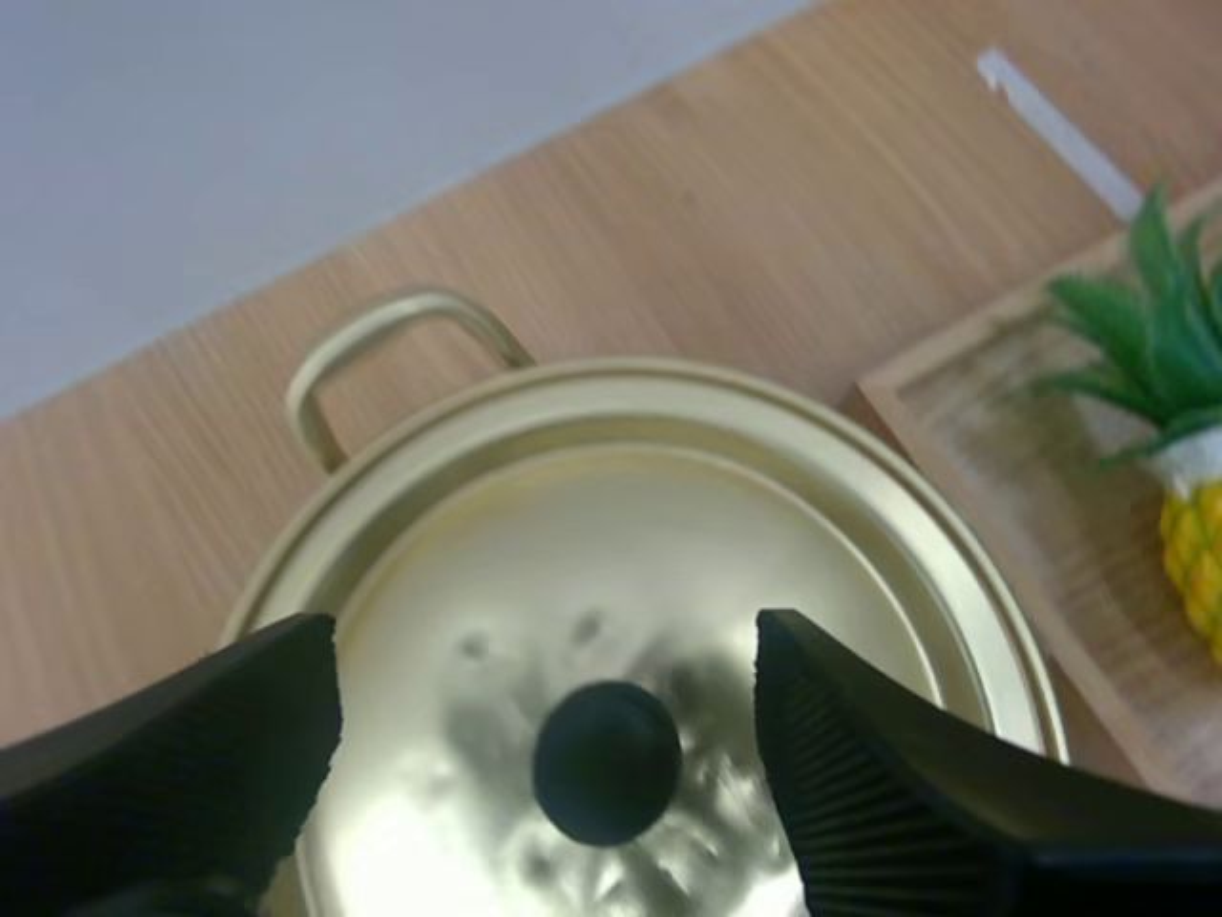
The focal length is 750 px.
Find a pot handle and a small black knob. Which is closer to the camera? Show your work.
Pot handle: at (405, 306), depth ≈ 16.1 cm
Small black knob: at (608, 755), depth ≈ 12.5 cm
Compare the depths: 12.5 < 16.1
Answer: small black knob
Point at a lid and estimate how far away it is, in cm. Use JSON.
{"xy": [569, 526], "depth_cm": 16.6}
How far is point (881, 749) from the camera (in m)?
0.072
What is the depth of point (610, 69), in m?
0.277
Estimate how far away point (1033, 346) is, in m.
0.236
